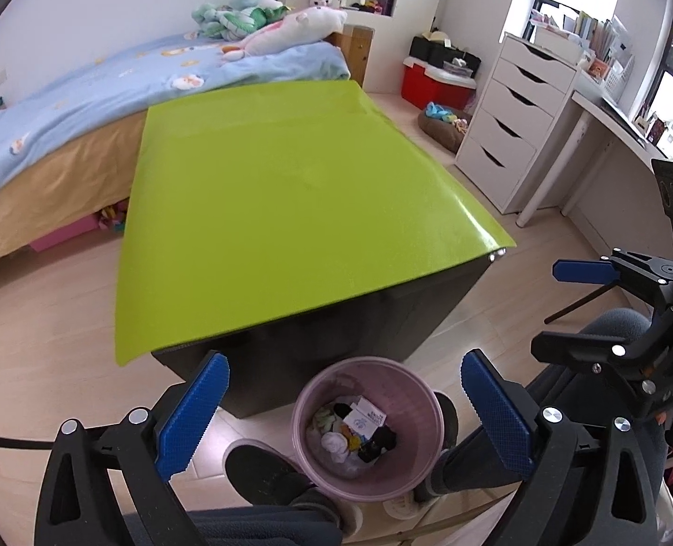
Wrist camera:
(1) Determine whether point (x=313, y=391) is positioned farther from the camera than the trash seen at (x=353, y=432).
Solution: no
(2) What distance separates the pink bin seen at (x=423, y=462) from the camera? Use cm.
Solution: around 32.8 centimeters
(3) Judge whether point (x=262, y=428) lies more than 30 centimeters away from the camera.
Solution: yes
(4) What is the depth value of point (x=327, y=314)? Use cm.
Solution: around 25.5 centimeters
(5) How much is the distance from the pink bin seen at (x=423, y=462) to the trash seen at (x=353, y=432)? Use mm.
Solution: around 178 millimeters
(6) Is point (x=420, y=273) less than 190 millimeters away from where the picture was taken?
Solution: no
